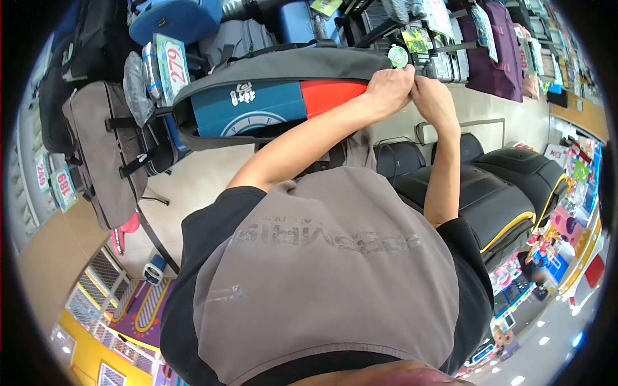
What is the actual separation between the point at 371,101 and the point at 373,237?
230 millimetres

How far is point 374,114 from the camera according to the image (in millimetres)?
309

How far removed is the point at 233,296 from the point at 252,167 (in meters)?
0.183

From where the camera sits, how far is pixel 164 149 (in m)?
0.746

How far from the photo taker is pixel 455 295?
156mm

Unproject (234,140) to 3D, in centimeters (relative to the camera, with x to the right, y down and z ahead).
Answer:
(-16.2, -10.9, 38.8)

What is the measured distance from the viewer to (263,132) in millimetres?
392

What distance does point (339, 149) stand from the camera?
0.408 meters

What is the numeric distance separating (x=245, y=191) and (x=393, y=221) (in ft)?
0.642

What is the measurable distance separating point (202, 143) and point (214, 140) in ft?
0.100

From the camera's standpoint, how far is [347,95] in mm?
374

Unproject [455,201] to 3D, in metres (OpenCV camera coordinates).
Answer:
(0.294, 0.019, 0.327)

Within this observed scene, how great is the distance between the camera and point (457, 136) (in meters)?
0.286

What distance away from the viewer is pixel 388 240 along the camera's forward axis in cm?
21.4

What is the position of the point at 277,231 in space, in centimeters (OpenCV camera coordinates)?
(-3.4, 3.9, 19.2)

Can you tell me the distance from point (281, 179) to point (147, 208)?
220.3 cm

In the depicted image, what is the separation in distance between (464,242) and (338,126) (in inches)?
11.22

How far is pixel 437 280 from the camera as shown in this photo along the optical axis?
167mm
